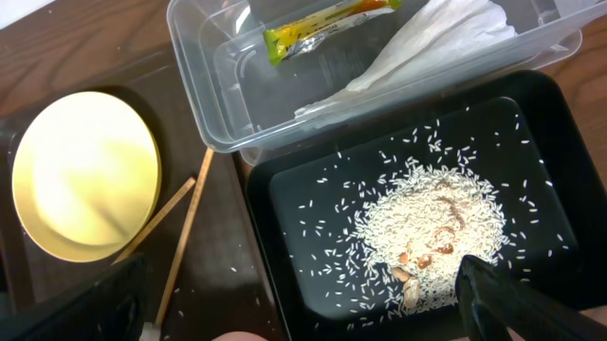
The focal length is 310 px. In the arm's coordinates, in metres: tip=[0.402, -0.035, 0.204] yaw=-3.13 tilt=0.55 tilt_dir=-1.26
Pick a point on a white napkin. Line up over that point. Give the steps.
White napkin: at (456, 26)
Where the gripper would land: (339, 225)
Gap right in the picture ≈ 0.109 m
Gap up in the picture ≈ 0.181 m
Picture right, in the arm's axes = (cos(yaw), sin(yaw)) = (cos(-3.13), sin(-3.13)) = (-1.000, -0.012)
Picture up, in the arm's axes = (-sin(yaw), cos(yaw)) = (0.012, -1.000)
Move = gap right * picture right + gap up * picture up = 0.109 * (-1.000, -0.012) + 0.181 * (0.012, -1.000) = (-0.107, -0.182) m
Target = tip + move = (0.402, -0.035) + (-0.107, -0.182) = (0.295, -0.217) m
Distance to move = sqrt((-0.107)^2 + (-0.182)^2) = 0.211 m
Already lined up (within 0.02 m)? 0.211 >= 0.02, so no
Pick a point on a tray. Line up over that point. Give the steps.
Tray: at (522, 99)
Where the gripper would land: (339, 225)
Gap right in the picture ≈ 0.164 m
Gap up in the picture ≈ 0.114 m
Picture right, in the arm's axes = (cos(yaw), sin(yaw)) = (cos(-3.13), sin(-3.13)) = (-1.000, -0.012)
Picture up, in the arm's axes = (-sin(yaw), cos(yaw)) = (0.012, -1.000)
Move = gap right * picture right + gap up * picture up = 0.164 * (-1.000, -0.012) + 0.114 * (0.012, -1.000) = (-0.163, -0.116) m
Target = tip + move = (0.402, -0.035) + (-0.163, -0.116) = (0.239, -0.151) m
Distance to move = sqrt((-0.163)^2 + (-0.116)^2) = 0.200 m
Already lined up (within 0.02 m)? 0.200 >= 0.02, so no
